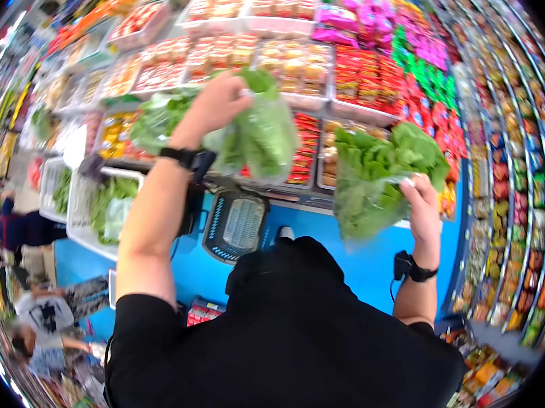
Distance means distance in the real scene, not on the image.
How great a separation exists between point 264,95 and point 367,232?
0.377 metres

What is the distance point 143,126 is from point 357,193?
78.8 cm

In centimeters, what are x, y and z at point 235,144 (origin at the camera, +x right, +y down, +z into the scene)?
(-8.3, -13.4, 45.5)

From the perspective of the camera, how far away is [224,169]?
533mm

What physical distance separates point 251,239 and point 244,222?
0.473 feet

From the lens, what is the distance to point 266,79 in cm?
54.0

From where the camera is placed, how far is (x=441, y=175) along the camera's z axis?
43.2 cm

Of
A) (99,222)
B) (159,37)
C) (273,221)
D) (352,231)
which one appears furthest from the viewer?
(273,221)

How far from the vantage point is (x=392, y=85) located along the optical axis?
62.9 cm

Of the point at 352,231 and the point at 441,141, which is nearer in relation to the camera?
the point at 352,231

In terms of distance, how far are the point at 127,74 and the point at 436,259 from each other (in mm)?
1365

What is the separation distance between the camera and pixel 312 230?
63.43 inches

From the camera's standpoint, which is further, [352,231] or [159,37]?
[159,37]

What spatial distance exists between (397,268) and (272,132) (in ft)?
1.335

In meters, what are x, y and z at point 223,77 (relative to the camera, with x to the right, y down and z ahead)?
(-0.086, -0.224, 0.315)

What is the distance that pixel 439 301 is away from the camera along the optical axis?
63.66 inches

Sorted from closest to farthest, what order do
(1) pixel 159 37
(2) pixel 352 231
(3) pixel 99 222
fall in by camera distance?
(2) pixel 352 231
(1) pixel 159 37
(3) pixel 99 222

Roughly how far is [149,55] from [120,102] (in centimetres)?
33.9

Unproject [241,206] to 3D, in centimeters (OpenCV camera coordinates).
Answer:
(-24.8, 2.0, 164.9)

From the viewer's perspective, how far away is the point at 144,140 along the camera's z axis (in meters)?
0.704

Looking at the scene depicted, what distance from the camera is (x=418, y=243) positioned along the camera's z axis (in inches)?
13.17

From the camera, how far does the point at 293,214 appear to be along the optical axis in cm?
166.5

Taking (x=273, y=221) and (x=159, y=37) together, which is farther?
(x=273, y=221)
